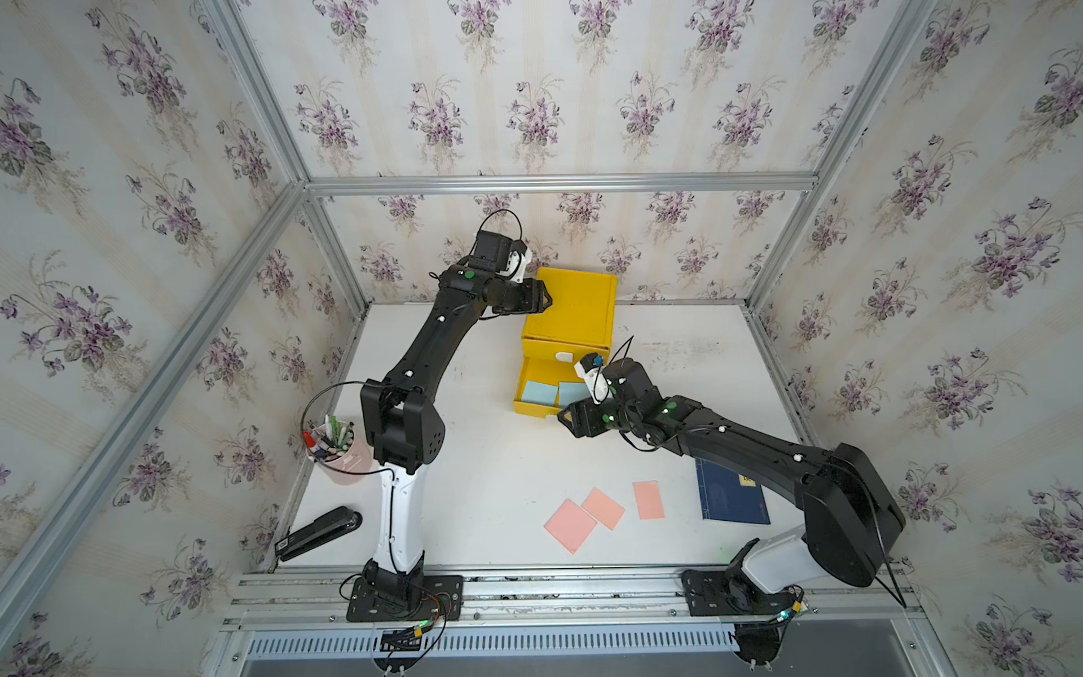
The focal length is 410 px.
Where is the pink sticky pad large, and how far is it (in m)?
(570, 524), 0.838 m
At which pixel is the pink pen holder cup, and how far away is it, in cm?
(318, 440), 83.5 cm
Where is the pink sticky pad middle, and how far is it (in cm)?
(599, 505), 86.6 cm
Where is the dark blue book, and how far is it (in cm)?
(724, 497), 86.0 cm
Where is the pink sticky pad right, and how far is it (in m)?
(648, 497), 0.877 m
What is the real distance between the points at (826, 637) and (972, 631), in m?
0.21
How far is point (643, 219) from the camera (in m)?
1.07
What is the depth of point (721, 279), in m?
1.23
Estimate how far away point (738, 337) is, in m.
1.17
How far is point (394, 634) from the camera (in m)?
0.72
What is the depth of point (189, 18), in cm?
67.0
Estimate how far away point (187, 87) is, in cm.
66.1
